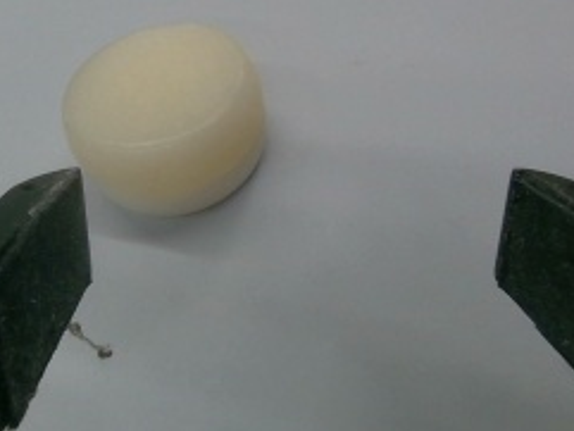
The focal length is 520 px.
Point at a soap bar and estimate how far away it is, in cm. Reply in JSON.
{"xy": [165, 117], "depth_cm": 15.5}
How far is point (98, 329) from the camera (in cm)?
15.1
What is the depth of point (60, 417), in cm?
13.6
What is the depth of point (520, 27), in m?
0.202
